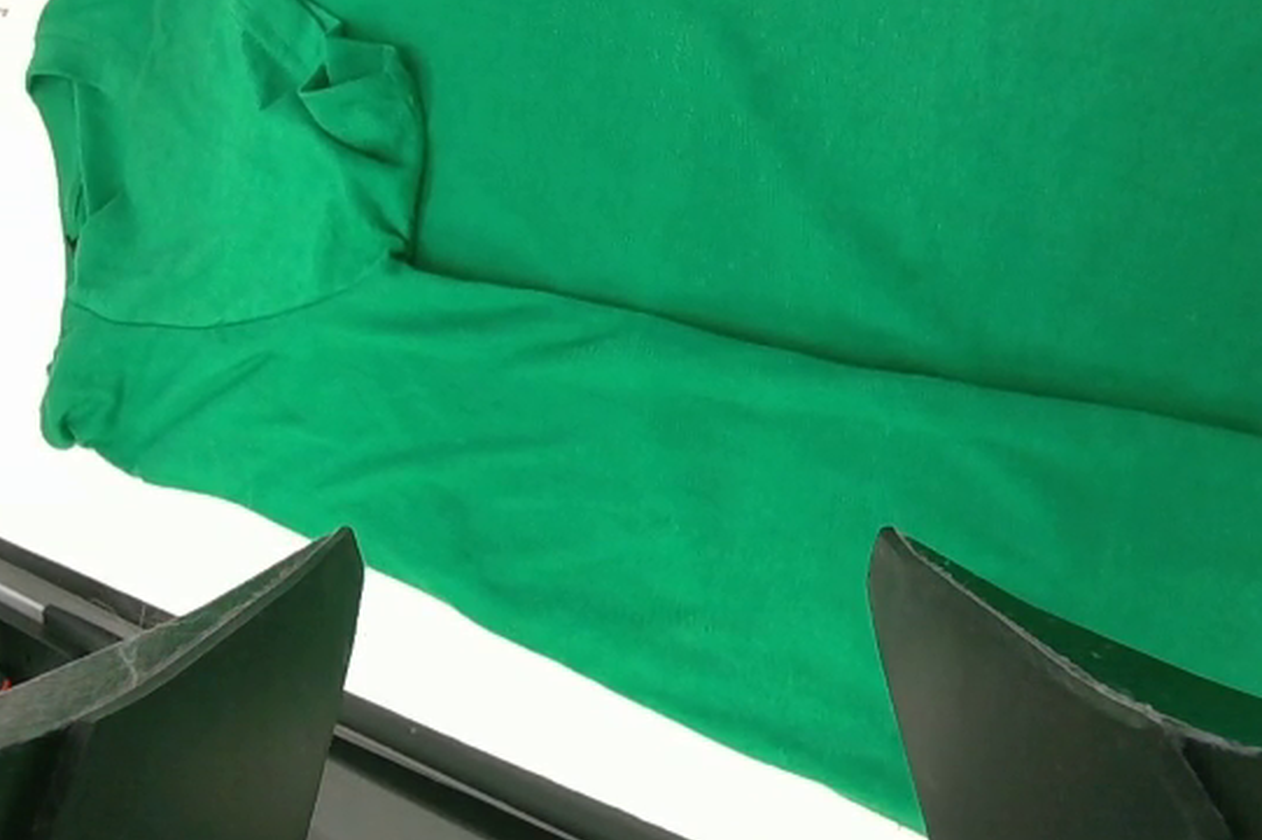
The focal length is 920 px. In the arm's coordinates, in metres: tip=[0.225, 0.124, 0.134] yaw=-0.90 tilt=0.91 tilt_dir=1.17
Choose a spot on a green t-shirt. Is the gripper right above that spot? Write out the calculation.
Green t-shirt: pixel (610, 241)
Spot straight below the gripper: (845, 466)
Gap right in the image ≈ -0.074 m
Gap up in the image ≈ 0.065 m
Image right, in the arm's axes = (cos(yaw), sin(yaw)) = (cos(-0.90), sin(-0.90)) = (0.622, -0.783)
Image up, in the arm's axes = (-sin(yaw), cos(yaw)) = (0.783, 0.622)
Move = gap right · image right + gap up · image up = -0.074 · (0.622, -0.783) + 0.065 · (0.783, 0.622) = (0.005, 0.098) m
Goal = tip + move = (0.225, 0.124) + (0.005, 0.098) = (0.230, 0.222) m
Length of the move = √(0.005² + 0.098²) = 0.098 m
Lined up (within 0.02 m)? 0.098 ≥ 0.02, so no
